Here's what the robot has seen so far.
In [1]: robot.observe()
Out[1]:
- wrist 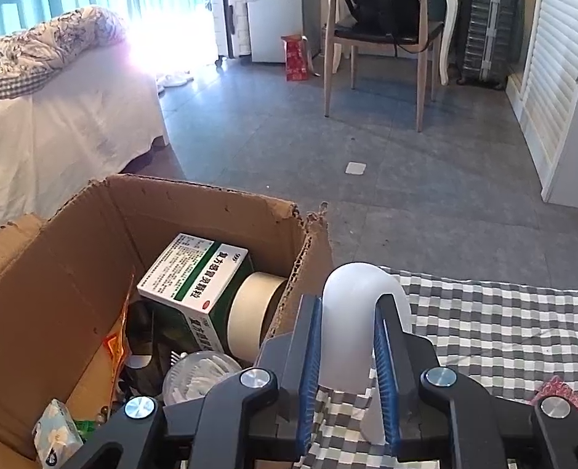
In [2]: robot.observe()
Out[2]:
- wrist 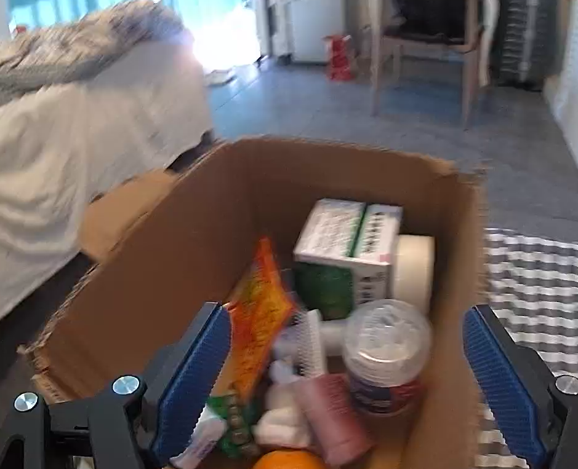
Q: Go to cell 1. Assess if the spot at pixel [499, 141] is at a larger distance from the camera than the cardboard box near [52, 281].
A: yes
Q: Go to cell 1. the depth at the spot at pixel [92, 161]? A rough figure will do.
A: I'd estimate 1.2 m.
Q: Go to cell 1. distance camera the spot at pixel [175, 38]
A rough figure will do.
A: It's roughly 2.7 m from the lens.
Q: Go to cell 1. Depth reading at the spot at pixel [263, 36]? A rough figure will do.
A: About 2.2 m from the camera.
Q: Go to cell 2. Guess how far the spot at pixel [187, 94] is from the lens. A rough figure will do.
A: Around 1.4 m.
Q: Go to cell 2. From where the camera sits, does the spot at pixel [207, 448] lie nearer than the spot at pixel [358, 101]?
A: yes
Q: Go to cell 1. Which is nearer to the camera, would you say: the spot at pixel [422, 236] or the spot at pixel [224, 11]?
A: The spot at pixel [422, 236] sits closer.
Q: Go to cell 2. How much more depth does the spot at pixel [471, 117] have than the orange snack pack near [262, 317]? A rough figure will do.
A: Depth difference is 1.4 m.
